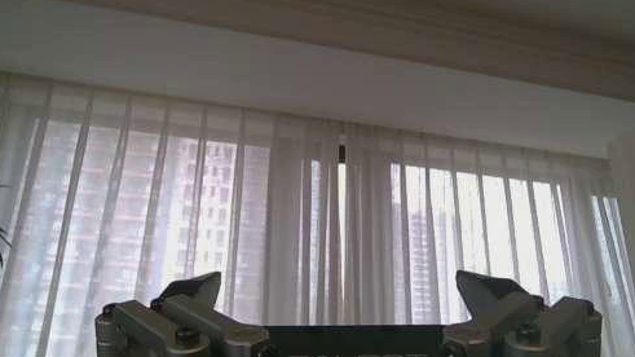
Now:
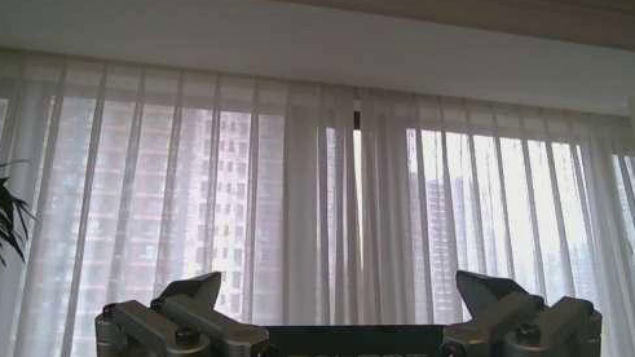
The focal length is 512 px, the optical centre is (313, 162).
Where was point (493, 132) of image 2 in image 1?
[476, 170]
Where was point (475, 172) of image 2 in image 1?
[457, 208]
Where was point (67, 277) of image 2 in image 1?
[40, 300]
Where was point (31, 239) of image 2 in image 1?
[5, 265]
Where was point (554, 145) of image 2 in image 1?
[535, 184]
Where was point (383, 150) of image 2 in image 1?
[367, 185]
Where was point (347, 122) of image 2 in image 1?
[332, 155]
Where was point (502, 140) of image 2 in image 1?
[484, 178]
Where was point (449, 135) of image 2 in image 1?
[432, 171]
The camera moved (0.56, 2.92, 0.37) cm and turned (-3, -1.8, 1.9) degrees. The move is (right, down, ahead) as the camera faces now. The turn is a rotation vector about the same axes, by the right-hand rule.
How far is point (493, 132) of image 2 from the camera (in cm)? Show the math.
Same point in image 1: (476, 170)
Lens distortion: small
Without the rotation = (476, 170) rotated by (3, 1.8, -1.9) degrees = (494, 137)
Disparity in y = 137 − 132 = 5 px, too small to triangulate
Estimated depth ≈ 291.7 cm
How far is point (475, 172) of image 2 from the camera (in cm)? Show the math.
Same point in image 1: (457, 208)
Lens distortion: small
Without the rotation = (457, 208) rotated by (3, 1.8, -1.9) degrees = (475, 176)
Disparity in y = 176 − 172 = 4 px, too small to triangulate
Estimated depth ≈ 281.4 cm
